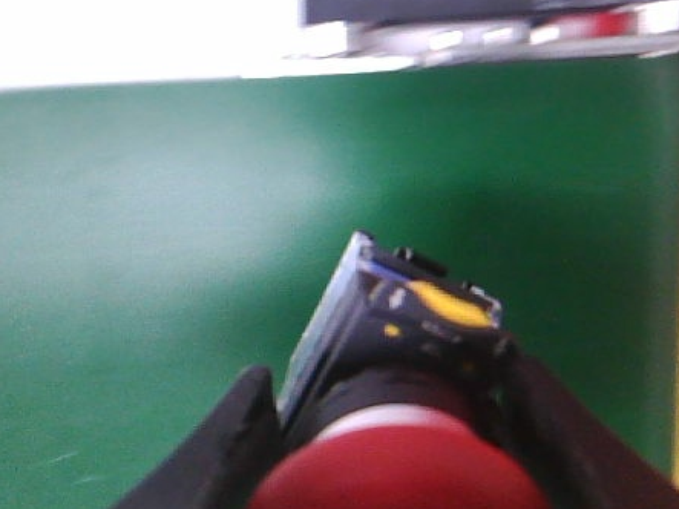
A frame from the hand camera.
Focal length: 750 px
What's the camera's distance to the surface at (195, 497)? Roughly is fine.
0.08 m, roughly.
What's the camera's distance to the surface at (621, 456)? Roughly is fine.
0.08 m, roughly.
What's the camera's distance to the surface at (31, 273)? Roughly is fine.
0.22 m, roughly.
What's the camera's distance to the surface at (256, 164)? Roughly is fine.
0.21 m, roughly.
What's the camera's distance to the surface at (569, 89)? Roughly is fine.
0.20 m, roughly.
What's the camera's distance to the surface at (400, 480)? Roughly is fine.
0.08 m, roughly.
